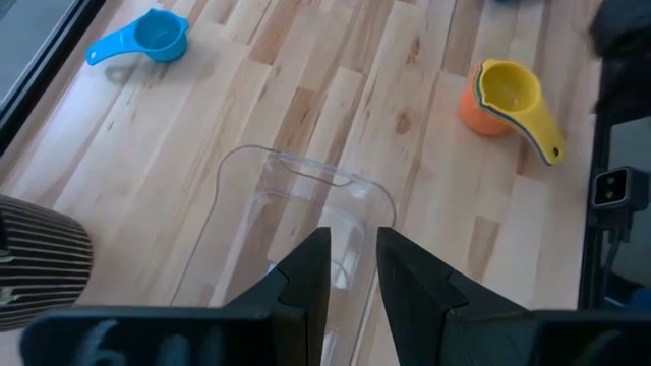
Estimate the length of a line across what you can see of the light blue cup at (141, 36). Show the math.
Physical size ≈ 10.8 cm
Edge pixels: (102, 37), (185, 35)
Apparent size = √((185 − 102)² + (37 − 35)²) = 83 px
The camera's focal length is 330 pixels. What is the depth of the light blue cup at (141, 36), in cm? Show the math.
Distance from the camera = focal length × physical size ÷ apparent size = 330 × 10.8 ÷ 83 = 42.9 cm
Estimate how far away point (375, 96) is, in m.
0.45
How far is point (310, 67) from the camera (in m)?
0.46
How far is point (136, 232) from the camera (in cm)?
39.1
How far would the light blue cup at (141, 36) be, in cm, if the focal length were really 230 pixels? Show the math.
Distance from the camera = focal length × physical size ÷ apparent size = 230 × 10.8 ÷ 83 = 29.9 cm
